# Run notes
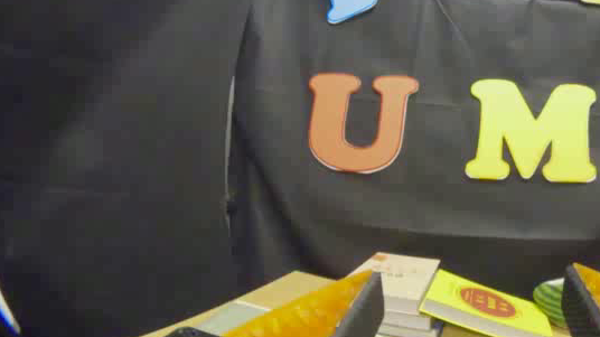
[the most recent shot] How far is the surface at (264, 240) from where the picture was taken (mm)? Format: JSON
{"result_mm": 1202}
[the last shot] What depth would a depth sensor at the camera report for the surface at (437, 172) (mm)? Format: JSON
{"result_mm": 923}
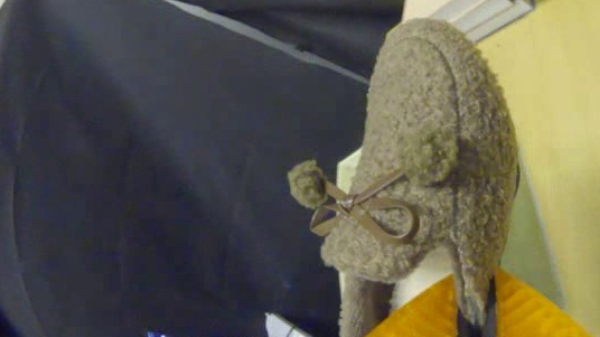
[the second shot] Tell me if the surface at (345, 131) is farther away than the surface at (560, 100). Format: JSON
{"result": true}
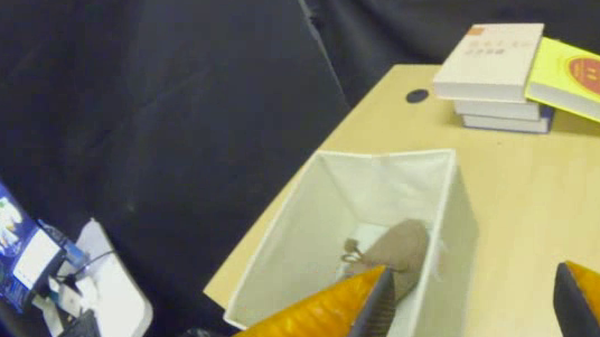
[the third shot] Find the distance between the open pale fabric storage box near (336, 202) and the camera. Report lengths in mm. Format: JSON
{"result_mm": 505}
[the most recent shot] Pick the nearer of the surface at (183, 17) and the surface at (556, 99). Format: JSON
{"result": "surface at (556, 99)"}
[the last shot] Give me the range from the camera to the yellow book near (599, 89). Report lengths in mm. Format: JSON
{"result_mm": 425}
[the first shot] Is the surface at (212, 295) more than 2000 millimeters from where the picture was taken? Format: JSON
{"result": false}
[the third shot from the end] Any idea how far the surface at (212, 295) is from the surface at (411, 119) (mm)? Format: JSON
{"result_mm": 921}
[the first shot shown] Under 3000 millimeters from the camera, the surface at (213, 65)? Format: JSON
{"result": true}
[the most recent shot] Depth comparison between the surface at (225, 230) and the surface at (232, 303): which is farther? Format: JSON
{"result": "surface at (225, 230)"}
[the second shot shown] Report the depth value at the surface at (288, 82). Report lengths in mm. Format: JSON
{"result_mm": 1147}
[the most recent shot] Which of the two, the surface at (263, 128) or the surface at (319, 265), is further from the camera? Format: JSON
{"result": "surface at (263, 128)"}
